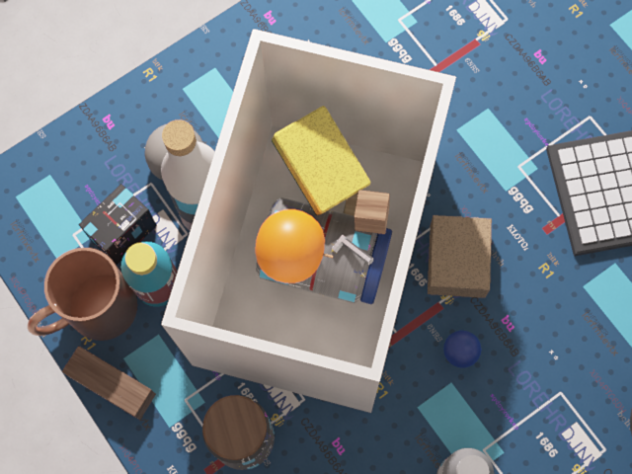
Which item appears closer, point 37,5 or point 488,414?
point 488,414

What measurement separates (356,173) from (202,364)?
0.26 meters

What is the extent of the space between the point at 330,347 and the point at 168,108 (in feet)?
1.11

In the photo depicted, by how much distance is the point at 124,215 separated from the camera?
1164 mm

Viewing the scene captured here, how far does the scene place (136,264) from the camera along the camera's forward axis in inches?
43.10

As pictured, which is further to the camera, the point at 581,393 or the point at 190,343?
the point at 581,393

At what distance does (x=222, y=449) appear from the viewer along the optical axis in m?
1.04

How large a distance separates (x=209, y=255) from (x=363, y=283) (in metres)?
0.16

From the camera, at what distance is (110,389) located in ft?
3.74

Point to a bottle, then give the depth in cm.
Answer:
[185,168], 104.8 cm

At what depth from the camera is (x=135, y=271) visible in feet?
3.58

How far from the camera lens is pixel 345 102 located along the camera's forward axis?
1.13 metres

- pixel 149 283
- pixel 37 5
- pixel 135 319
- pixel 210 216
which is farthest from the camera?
pixel 37 5

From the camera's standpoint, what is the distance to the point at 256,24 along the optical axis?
50.88 inches

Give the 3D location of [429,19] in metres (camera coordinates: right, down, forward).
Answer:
(0.135, -0.259, 1.291)

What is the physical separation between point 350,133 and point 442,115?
21.0 centimetres

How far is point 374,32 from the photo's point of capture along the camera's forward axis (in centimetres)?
128.7

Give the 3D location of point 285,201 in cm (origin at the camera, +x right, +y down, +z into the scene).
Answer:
(-3.1, -3.7, 113.0)
